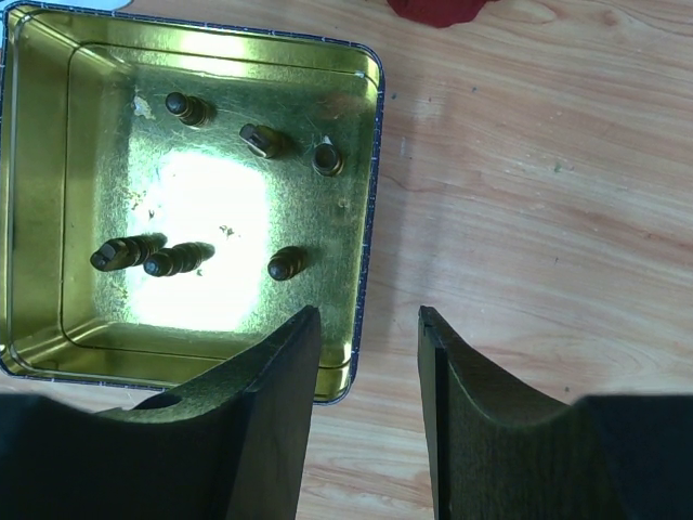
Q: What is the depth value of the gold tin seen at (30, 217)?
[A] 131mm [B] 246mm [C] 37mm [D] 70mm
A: B
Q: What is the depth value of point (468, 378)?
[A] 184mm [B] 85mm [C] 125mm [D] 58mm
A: B
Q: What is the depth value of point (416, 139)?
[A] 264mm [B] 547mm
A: A
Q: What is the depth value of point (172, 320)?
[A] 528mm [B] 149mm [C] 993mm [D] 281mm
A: D
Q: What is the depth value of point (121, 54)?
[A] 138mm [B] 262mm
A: B
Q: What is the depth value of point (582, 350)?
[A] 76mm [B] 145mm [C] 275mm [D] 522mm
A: C
